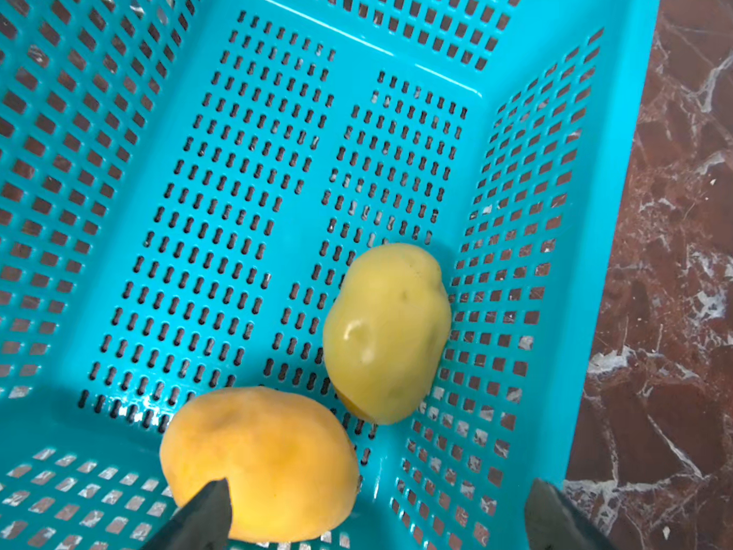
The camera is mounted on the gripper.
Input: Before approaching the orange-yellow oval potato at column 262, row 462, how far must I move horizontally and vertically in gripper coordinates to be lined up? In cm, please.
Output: Left 4.8cm; down 3.7cm
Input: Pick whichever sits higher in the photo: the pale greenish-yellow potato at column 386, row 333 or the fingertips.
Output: The pale greenish-yellow potato at column 386, row 333
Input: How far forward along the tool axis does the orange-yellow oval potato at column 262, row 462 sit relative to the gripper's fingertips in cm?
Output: Approx. 4.0cm
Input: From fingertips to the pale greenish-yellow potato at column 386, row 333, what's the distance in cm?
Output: Approx. 8.9cm
